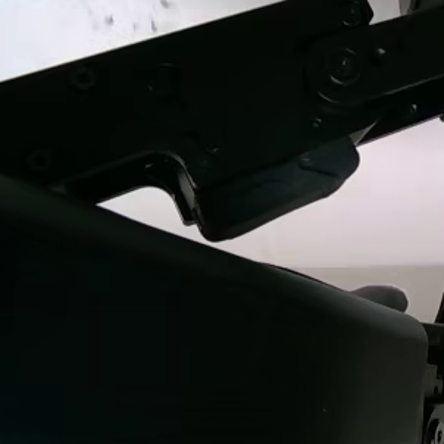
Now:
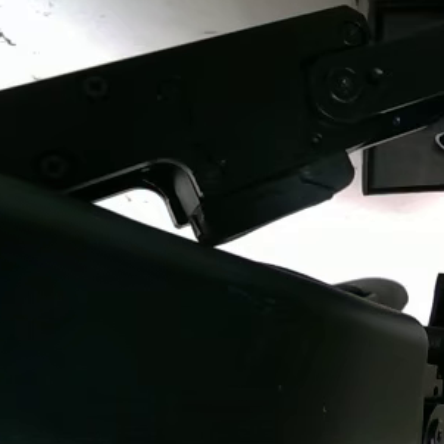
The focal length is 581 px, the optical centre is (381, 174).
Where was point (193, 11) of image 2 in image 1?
out of view
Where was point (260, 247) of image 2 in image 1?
hidden
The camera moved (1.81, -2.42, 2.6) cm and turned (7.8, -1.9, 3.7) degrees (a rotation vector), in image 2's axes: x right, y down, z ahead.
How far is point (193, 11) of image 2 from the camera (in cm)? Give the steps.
Match in image 1: out of view, so can't triangulate
Depth ≈ 16.6 cm
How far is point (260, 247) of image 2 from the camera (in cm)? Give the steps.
Match in image 1: hidden, so can't triangulate
Depth ≈ 30.8 cm
